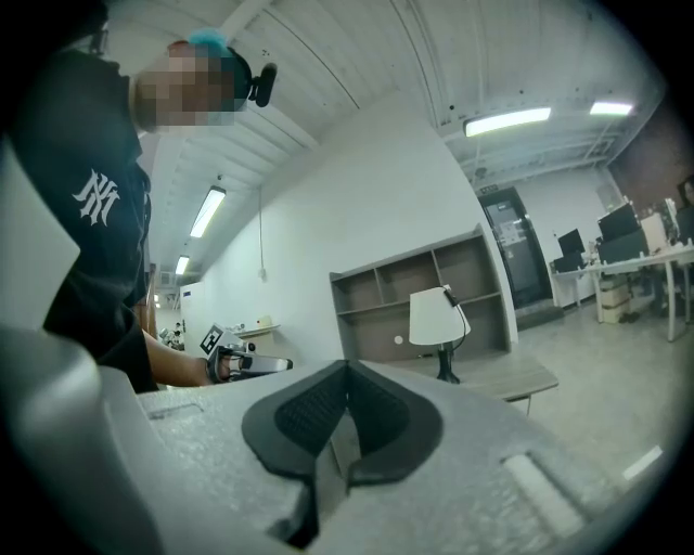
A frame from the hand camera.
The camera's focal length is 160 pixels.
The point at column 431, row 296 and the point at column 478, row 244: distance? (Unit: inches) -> The distance is about 21.1 inches.
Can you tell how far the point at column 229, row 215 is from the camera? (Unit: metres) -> Around 2.320 metres.
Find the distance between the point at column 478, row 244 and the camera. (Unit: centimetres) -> Depth: 73.0 centimetres.
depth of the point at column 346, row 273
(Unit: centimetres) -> Estimated at 100.5 centimetres.
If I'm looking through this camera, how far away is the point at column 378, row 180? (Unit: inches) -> I'd estimate 42.4 inches.
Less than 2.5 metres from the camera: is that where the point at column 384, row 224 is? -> Yep
